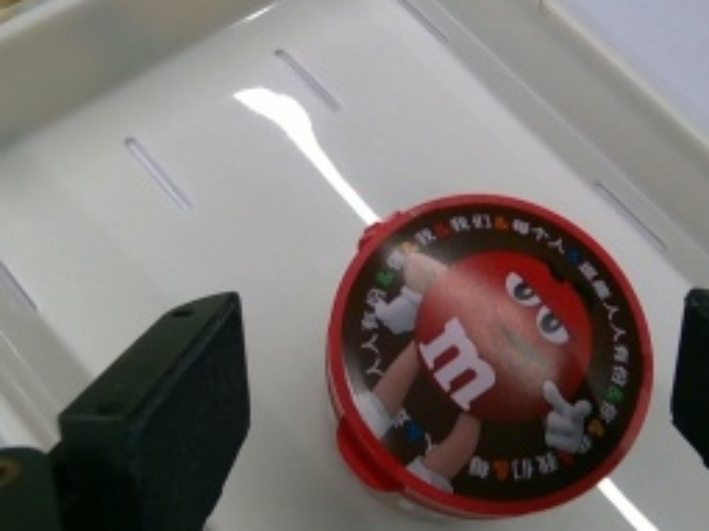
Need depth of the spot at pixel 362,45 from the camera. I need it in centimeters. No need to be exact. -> roughly 24 centimeters
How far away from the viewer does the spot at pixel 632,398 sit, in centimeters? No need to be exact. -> roughly 11 centimeters
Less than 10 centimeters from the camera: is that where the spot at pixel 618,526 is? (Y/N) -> N
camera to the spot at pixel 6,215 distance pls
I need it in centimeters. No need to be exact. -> roughly 20 centimeters
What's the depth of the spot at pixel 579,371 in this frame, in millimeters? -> roughly 112 millimeters
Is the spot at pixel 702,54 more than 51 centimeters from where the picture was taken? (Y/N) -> N
